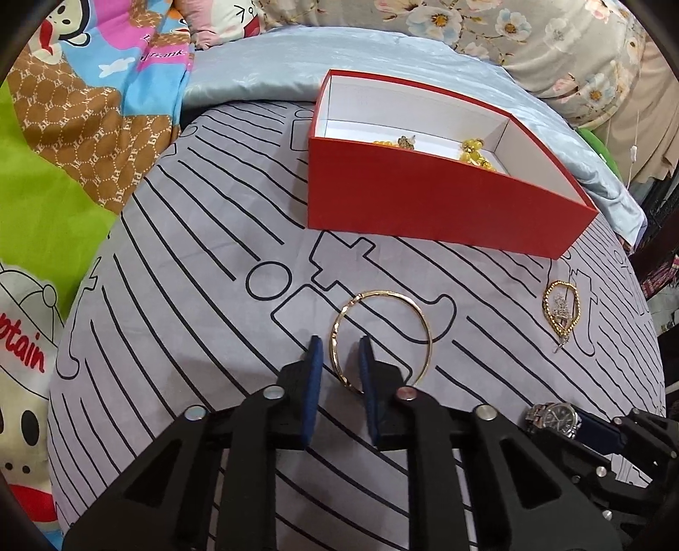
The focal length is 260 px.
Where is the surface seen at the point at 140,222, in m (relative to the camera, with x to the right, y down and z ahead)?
(-0.152, -0.040, 0.153)

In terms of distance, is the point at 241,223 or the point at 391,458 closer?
the point at 391,458

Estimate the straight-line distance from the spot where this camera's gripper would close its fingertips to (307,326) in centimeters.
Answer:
1.9

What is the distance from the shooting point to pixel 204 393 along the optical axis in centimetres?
10.4

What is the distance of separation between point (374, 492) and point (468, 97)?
357 mm

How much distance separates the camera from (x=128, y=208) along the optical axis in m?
0.160

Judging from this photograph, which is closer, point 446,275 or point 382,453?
point 382,453

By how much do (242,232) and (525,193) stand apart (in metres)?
0.181

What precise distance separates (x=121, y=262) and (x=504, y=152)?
40.4 centimetres

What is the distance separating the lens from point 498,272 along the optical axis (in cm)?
16.3

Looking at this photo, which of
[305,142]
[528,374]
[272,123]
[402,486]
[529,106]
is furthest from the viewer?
[529,106]

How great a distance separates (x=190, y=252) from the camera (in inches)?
5.70

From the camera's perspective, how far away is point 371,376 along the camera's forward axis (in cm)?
8.9

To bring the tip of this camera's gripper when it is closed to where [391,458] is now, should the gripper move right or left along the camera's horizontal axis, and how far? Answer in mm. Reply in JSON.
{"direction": "right", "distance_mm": 25}

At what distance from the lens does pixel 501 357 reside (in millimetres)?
131

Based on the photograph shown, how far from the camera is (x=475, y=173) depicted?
119 millimetres

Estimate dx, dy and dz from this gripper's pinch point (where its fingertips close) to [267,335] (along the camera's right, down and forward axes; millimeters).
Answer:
(-36, -5, -5)

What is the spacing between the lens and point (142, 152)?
0.224m

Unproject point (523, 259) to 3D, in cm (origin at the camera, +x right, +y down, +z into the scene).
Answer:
(14.8, -1.3, 17.3)

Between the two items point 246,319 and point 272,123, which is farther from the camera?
point 272,123

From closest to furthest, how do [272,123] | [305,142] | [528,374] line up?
[528,374], [305,142], [272,123]

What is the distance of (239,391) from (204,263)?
0.078 m

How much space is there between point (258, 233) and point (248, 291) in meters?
0.042

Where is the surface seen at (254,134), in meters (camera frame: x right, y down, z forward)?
(-0.087, -0.144, 0.229)

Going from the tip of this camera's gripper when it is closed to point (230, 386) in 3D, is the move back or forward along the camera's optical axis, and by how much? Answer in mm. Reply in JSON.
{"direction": "back", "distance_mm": 22}

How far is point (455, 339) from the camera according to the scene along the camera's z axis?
0.443 ft

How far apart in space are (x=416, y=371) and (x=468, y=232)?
3.93 inches
